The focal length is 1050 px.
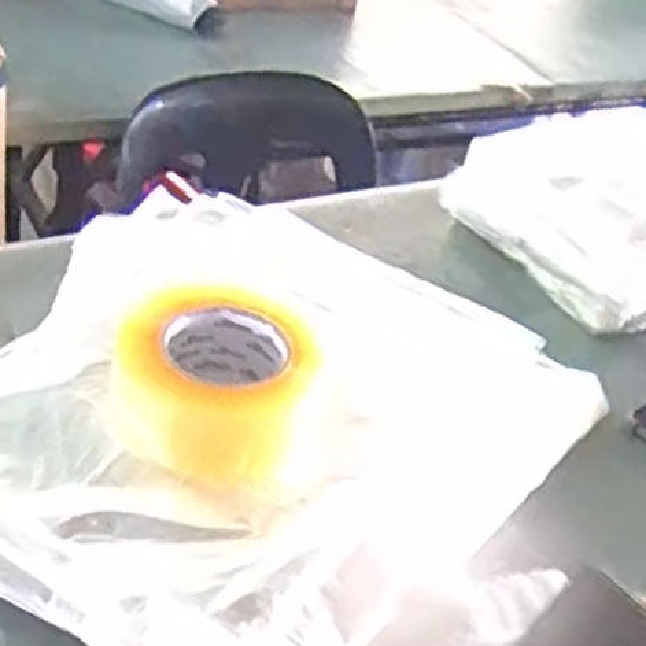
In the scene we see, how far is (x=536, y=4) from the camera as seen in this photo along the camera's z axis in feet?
7.655

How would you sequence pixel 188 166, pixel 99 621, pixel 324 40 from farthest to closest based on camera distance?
pixel 324 40
pixel 188 166
pixel 99 621

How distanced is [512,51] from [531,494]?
1404 mm

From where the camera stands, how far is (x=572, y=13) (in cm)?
232.4

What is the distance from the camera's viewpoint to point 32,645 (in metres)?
0.566

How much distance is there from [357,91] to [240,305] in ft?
3.596

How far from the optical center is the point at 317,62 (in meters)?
1.783

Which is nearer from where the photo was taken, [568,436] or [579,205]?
[568,436]

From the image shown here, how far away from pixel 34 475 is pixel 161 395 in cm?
9.1

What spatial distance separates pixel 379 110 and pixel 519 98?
27.5cm

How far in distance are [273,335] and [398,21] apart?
4.667ft

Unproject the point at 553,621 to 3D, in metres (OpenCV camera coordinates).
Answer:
(0.068, 0.089, 0.317)

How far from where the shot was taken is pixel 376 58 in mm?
1826

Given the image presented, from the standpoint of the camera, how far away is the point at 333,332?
0.765 m

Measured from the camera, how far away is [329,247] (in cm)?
87.0

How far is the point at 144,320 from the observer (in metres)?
0.640

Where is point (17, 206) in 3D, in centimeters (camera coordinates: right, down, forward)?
(-53.8, -20.6, 183.4)

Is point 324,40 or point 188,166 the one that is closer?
point 188,166

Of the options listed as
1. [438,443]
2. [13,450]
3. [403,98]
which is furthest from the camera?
[403,98]

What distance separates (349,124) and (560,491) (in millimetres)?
965

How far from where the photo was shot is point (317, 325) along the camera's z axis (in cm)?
76.4

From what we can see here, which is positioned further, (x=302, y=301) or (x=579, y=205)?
(x=579, y=205)

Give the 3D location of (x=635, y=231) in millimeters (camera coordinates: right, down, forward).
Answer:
(246, -69, 904)
